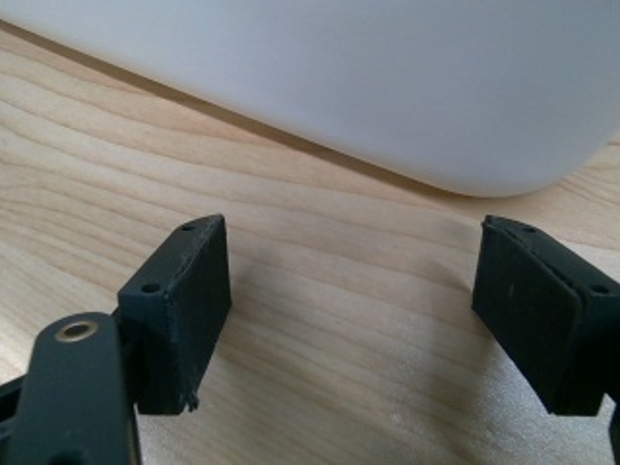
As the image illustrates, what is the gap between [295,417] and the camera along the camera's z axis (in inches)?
3.63

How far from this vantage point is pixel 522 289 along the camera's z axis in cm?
7.5

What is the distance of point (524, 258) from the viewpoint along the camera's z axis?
7.4 centimetres

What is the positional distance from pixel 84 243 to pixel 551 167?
0.392 ft

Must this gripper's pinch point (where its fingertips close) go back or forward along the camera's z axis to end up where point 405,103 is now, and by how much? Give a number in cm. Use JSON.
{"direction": "back", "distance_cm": 2.3}

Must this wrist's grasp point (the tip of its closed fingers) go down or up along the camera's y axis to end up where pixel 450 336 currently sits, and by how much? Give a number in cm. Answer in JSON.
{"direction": "down", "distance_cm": 1.9}

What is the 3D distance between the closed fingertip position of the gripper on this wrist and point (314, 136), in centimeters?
3.4

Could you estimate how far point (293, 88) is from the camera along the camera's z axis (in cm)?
10.1

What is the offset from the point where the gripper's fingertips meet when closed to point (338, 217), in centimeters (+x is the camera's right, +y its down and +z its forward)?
(-0.3, -1.0, 0.5)

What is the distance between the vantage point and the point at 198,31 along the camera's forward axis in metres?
0.100

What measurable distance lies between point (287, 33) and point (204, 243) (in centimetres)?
4.7

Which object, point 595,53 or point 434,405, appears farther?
point 434,405

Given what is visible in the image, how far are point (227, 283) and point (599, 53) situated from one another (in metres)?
0.085

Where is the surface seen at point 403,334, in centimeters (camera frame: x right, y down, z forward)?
(2.3, 2.4, 10.1)

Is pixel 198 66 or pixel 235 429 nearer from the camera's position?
pixel 235 429

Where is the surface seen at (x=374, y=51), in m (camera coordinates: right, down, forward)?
(0.013, -0.035, 0.082)

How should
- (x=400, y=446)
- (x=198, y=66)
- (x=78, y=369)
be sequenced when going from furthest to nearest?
1. (x=198, y=66)
2. (x=400, y=446)
3. (x=78, y=369)

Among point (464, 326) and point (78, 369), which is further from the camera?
point (464, 326)

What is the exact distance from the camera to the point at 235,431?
9.1 centimetres

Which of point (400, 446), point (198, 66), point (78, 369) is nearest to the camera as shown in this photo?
point (78, 369)

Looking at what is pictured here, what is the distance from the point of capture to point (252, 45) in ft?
0.314

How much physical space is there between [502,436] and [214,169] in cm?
10.1

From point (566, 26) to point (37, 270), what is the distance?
0.127m

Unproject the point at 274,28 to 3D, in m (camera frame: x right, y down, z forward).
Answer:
(-0.007, -0.043, 0.089)

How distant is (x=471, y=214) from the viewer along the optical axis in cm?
11.7

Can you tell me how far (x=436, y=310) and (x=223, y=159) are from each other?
0.074m

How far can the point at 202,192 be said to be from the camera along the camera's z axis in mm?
121
